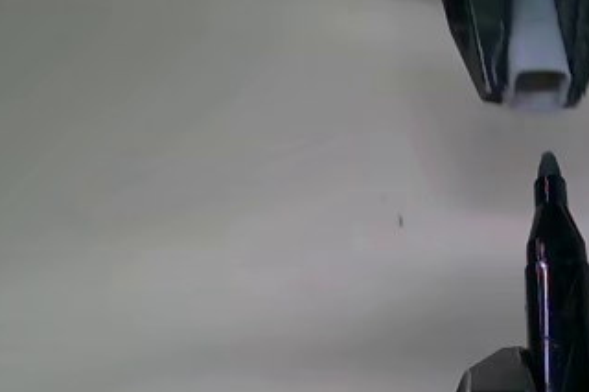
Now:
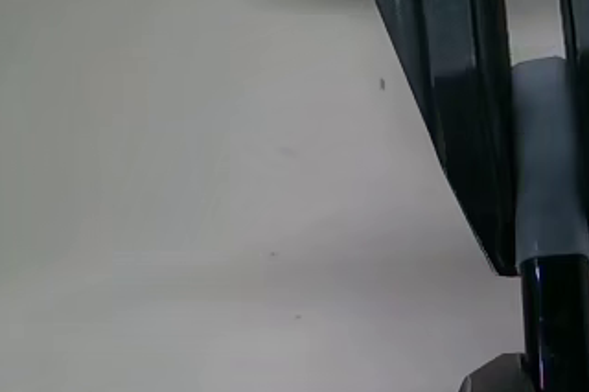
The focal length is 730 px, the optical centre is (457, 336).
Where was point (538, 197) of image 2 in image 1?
moved
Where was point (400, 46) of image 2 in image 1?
moved
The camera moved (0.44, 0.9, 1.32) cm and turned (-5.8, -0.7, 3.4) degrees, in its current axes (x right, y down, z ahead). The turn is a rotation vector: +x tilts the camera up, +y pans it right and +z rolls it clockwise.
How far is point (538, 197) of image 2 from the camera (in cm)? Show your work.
Match in image 1: it moved, so can't triangulate
Estimated depth: about 9.4 cm
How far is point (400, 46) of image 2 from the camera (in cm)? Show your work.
Match in image 1: it moved, so can't triangulate
Estimated depth: about 9.3 cm
